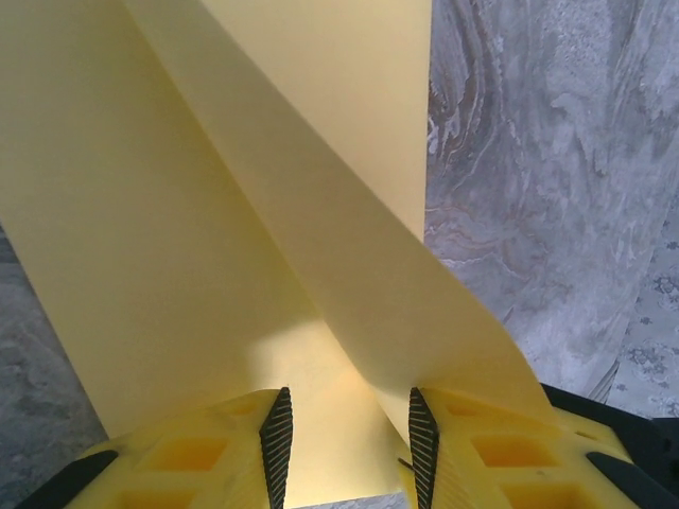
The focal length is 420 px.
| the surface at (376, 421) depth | 14 centimeters. |
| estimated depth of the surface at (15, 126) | 5 centimeters. |
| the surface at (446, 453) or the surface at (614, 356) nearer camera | The surface at (446, 453). |
